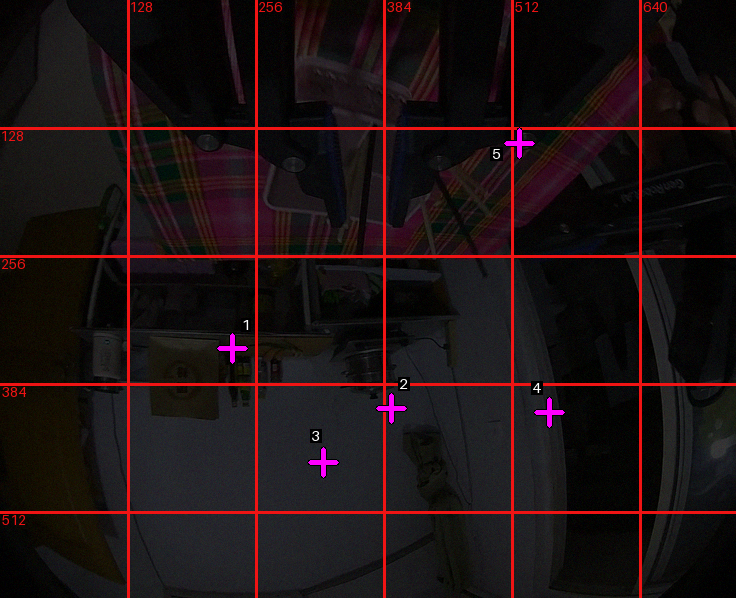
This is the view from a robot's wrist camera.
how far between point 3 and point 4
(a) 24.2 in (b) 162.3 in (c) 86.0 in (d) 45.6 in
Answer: (d)
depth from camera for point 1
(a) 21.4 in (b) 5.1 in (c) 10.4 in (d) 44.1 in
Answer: (d)
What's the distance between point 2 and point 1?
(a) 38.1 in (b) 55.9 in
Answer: (a)
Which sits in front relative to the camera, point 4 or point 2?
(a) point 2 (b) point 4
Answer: (b)
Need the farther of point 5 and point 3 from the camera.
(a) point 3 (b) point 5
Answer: (a)
